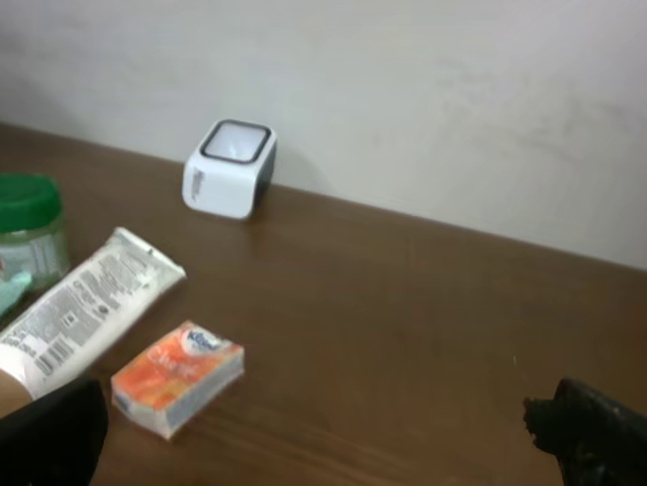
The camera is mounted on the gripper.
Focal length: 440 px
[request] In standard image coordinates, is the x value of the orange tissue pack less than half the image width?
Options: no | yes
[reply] yes
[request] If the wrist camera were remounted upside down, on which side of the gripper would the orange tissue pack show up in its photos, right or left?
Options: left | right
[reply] right
